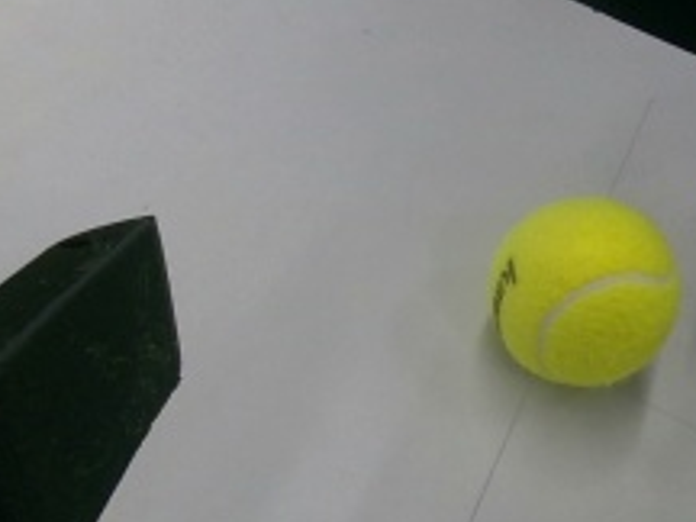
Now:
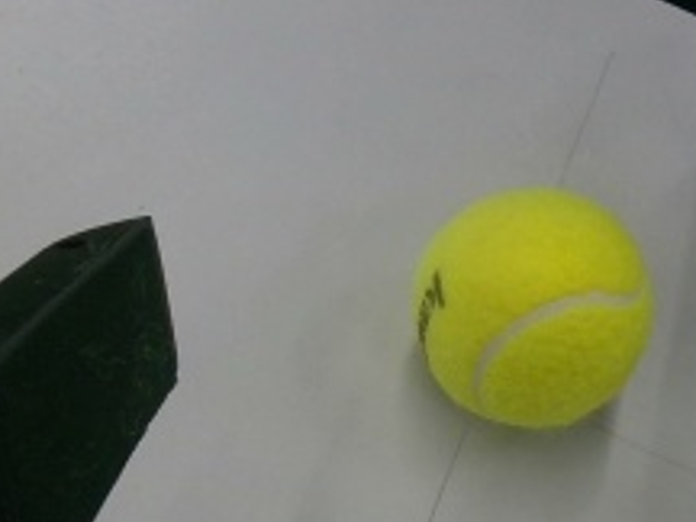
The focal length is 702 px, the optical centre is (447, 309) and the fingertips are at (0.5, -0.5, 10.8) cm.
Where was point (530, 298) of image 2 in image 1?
[583, 275]
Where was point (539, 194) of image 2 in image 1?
[591, 200]
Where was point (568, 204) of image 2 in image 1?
[614, 207]
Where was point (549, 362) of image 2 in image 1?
[597, 326]
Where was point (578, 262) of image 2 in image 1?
[621, 249]
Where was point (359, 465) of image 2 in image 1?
[442, 412]
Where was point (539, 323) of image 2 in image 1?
[590, 295]
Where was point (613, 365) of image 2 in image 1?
[649, 332]
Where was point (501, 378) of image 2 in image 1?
[558, 337]
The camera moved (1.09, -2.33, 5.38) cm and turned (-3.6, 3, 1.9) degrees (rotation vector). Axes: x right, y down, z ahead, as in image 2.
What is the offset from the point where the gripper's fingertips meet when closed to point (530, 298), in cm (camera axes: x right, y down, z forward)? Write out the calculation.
Same point in image 1: (583, 275)
Lens distortion: small
Corrected for the turn = (583, 275) rotated by (3.6, -3, -1.9) degrees = (544, 227)
Disparity in y = 227 - 298 = -71 px
Pixels from centre = 227 - 309 = -82 px
Depth = (focal length · move down - pixels from centre · move ahead) / disparity = (702 · (-2.33) - (-82) · 5.38) / (-71) = (-1635.66 - (-441.16)) / (-71) = -1194.5 / (-71) = 16.8 cm
Right of the camera = (x - centre x) · depth / focal length = (530 - 447) · 16.8 / 702 = 2.0 cm
Down from the camera = (y - centre y) · depth / focal length = (298 - 309) · 16.8 / 702 = -0.3 cm
Offset = (right, down, depth) - fingertips = (2.0, -0.3, 16.8) - (0.5, -0.5, 10.8) = (1.5, 0.2, 6.0) cm
Between the fingers? no
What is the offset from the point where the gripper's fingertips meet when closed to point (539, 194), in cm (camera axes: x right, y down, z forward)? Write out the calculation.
Same point in image 1: (591, 200)
Lens distortion: small
Corrected for the turn = (591, 200) rotated by (3.6, -3, -1.9) degrees = (550, 151)
Disparity in y = 151 - 194 = -43 px
Pixels from centre = 151 - 309 = -158 px
Depth = (focal length · move down - pixels from centre · move ahead) / disparity = (702 · (-2.33) - (-158) · 5.38) / (-43) = (-1635.66 - (-850.04)) / (-43) = -785.62 / (-43) = 18.3 cm
Right of the camera = (x - centre x) · depth / focal length = (539 - 447) · 18.3 / 702 = 2.4 cm
Down from the camera = (y - centre y) · depth / focal length = (194 - 309) · 18.3 / 702 = -3.0 cm
Offset = (right, down, depth) - fingertips = (2.4, -3.0, 18.3) - (0.5, -0.5, 10.8) = (1.9, -2.5, 7.5) cm
Between the fingers? no
